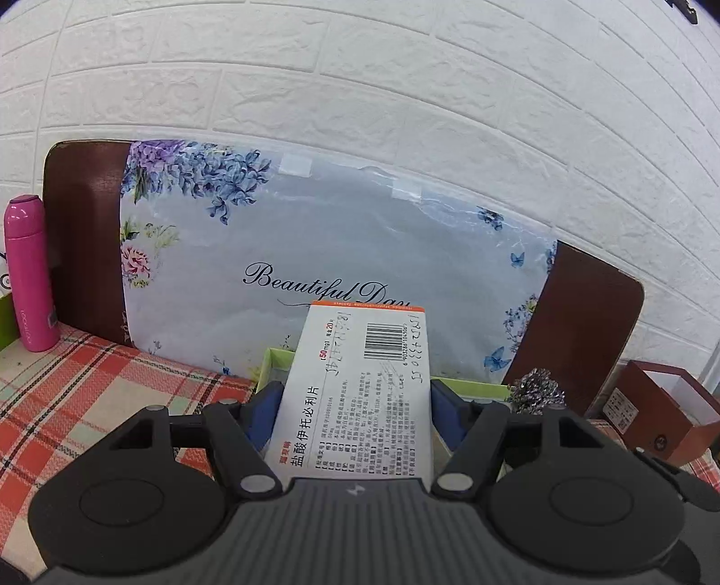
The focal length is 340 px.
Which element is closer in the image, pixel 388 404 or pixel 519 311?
pixel 388 404

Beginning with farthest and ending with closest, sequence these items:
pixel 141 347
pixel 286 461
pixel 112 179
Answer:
pixel 141 347
pixel 112 179
pixel 286 461

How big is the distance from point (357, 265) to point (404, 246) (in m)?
0.050

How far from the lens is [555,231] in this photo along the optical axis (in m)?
0.342

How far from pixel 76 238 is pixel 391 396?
423 mm

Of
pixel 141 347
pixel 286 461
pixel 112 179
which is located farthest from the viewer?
pixel 141 347

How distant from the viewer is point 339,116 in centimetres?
29.1

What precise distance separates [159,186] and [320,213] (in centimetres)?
17.2

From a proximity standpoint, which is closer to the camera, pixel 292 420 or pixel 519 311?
pixel 292 420

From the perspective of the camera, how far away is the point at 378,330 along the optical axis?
0.151 meters

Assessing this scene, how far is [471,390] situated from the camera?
12.39 inches

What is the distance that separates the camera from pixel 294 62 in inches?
10.41

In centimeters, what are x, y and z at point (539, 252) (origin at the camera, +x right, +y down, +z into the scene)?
(20.4, -5.8, 32.8)

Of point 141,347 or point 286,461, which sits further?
point 141,347

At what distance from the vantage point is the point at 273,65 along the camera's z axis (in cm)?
26.4

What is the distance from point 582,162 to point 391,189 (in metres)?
0.244

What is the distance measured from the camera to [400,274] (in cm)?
33.5

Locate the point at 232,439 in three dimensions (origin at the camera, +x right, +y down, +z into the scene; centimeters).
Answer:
(-3.1, 3.4, 7.6)

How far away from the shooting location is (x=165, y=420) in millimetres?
81

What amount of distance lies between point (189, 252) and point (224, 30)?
0.807 feet

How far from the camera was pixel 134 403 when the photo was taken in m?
0.285

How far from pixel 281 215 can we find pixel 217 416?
0.251 m

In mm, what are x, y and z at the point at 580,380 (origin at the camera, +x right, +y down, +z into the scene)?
(336, 113, 408)
